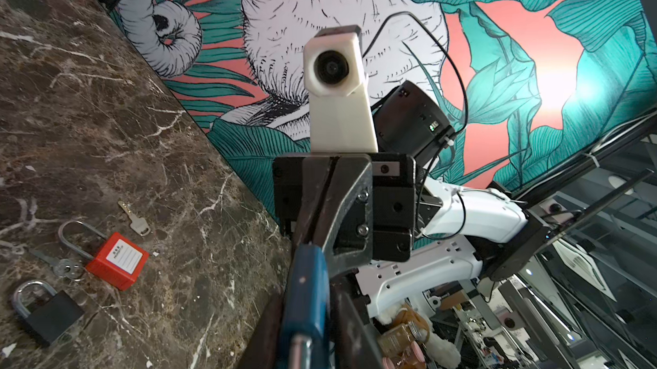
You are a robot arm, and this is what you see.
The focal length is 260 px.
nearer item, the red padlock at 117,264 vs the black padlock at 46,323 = black padlock
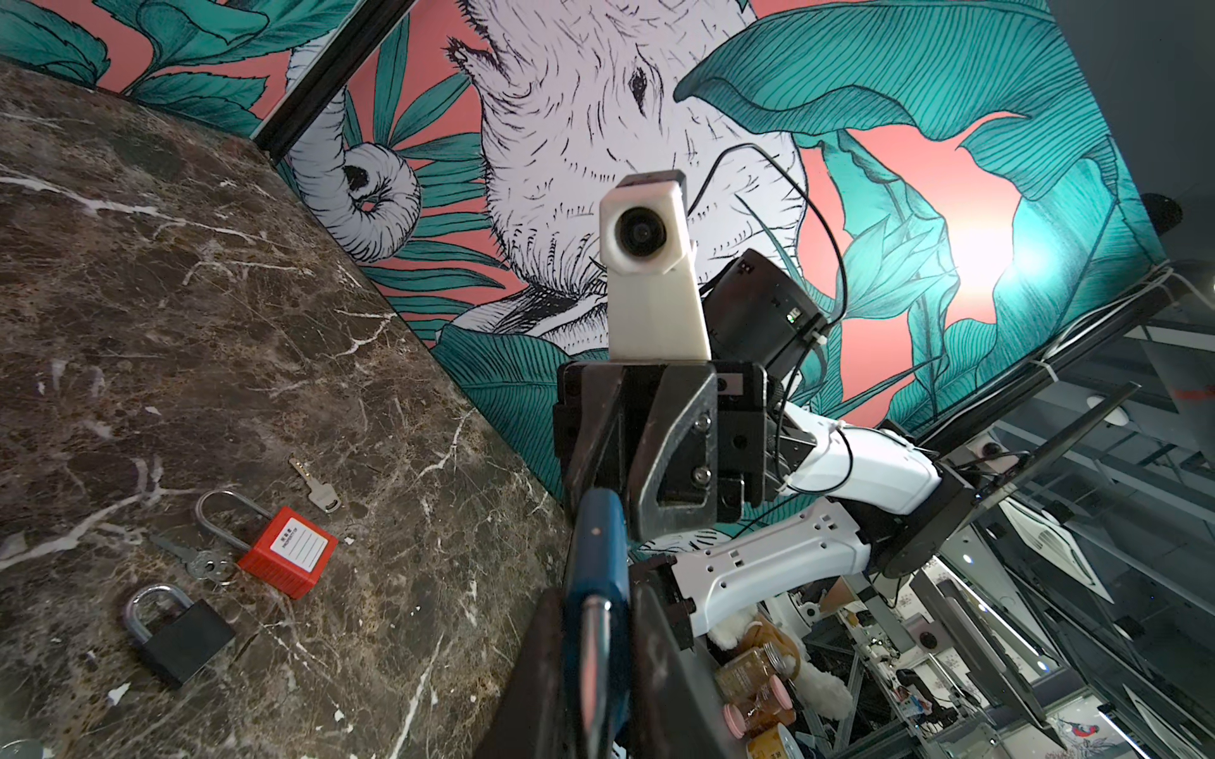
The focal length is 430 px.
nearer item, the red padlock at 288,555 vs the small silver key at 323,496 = red padlock
